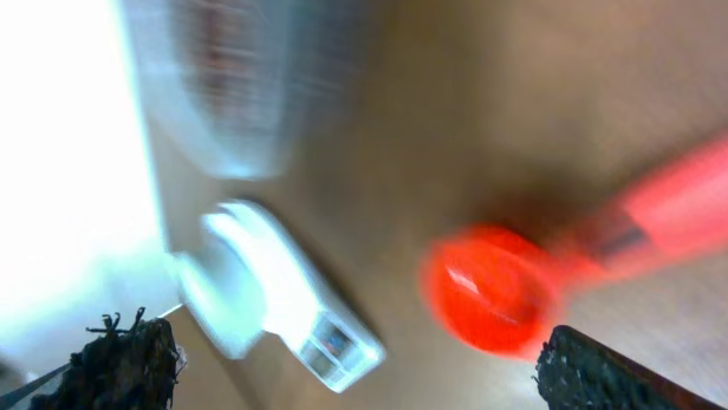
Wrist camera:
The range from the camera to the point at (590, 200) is 15.7 centimeters.
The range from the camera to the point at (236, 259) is 35.8 centimeters.
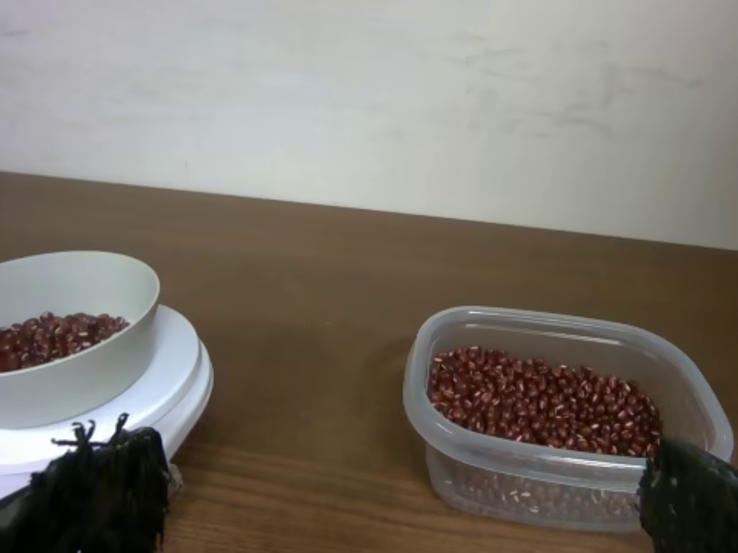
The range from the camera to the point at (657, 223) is 57.2 centimeters.
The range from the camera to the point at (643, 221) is 57.4 centimeters.
